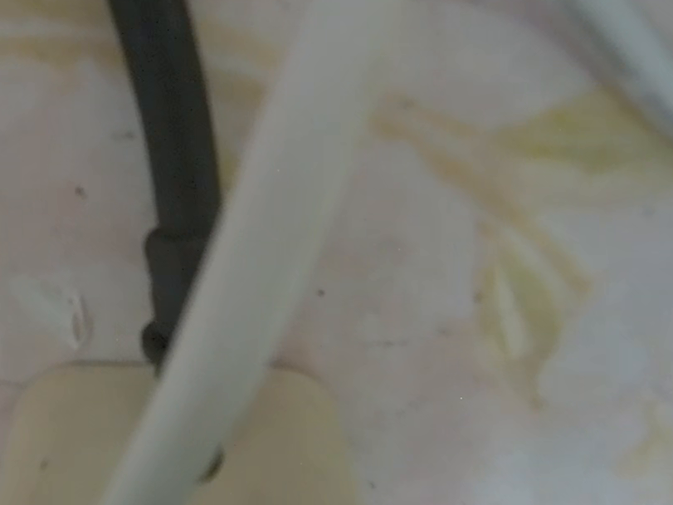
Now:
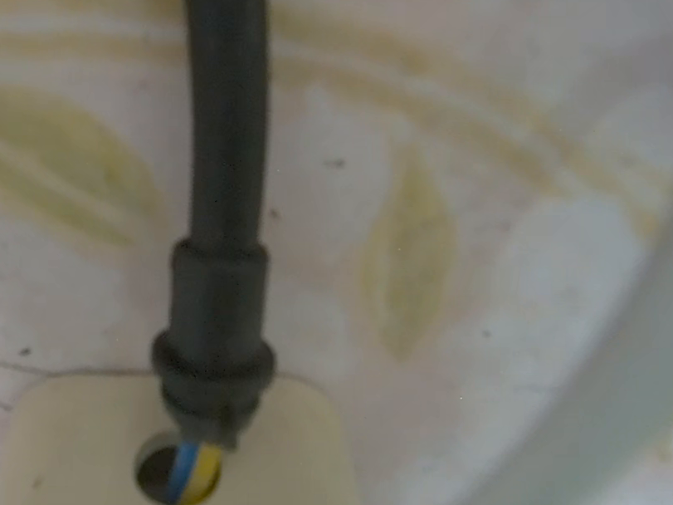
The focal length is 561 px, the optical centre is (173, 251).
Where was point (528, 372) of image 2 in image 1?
[371, 330]
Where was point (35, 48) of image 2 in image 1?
out of view
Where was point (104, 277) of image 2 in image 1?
out of view
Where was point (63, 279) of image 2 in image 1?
out of view
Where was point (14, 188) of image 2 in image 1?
out of view
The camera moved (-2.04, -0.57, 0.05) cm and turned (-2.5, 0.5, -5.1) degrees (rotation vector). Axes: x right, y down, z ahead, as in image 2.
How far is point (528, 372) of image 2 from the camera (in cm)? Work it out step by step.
Match in image 1: (371, 330)
Lens distortion: small, but non-square pixels can throw off triangulation
Estimated depth: about 6.8 cm
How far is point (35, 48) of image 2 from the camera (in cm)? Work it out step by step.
Match in image 1: out of view, so can't triangulate
Estimated depth: about 5.2 cm
